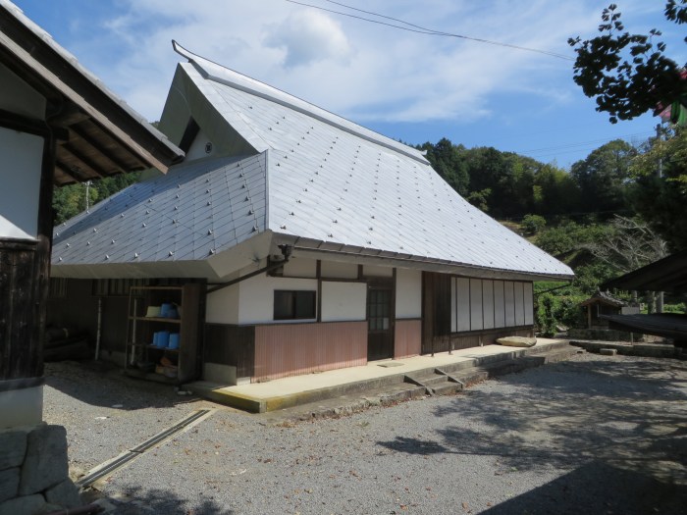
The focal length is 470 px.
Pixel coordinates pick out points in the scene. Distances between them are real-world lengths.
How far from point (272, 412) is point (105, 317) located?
5.65 m

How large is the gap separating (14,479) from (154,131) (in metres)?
2.77

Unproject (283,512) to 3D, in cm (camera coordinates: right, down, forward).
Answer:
(-49, 207, 380)

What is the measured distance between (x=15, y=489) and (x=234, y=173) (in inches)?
281

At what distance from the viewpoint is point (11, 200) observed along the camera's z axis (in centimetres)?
345

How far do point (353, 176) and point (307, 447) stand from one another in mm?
7966

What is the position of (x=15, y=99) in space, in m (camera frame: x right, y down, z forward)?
(-2.49, -1.20, 3.55)

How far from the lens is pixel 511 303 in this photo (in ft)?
51.4

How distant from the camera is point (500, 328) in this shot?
14930 mm

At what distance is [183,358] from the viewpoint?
7902 mm

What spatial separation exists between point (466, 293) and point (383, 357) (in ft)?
12.9

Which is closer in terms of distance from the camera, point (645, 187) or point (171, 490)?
point (171, 490)

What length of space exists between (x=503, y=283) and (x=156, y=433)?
1220 cm

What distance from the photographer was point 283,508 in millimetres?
3873

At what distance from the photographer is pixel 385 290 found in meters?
10.8

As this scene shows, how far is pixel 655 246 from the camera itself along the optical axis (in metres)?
21.0

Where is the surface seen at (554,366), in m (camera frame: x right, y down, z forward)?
(5.84, 3.01, 12.92)

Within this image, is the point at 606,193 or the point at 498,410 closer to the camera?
the point at 498,410

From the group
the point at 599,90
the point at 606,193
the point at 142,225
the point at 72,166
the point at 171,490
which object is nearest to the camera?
the point at 599,90

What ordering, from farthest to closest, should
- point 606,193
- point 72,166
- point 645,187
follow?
point 606,193 > point 645,187 > point 72,166

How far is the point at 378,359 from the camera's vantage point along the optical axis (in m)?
10.6

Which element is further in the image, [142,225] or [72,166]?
[142,225]

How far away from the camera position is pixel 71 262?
32.1 feet
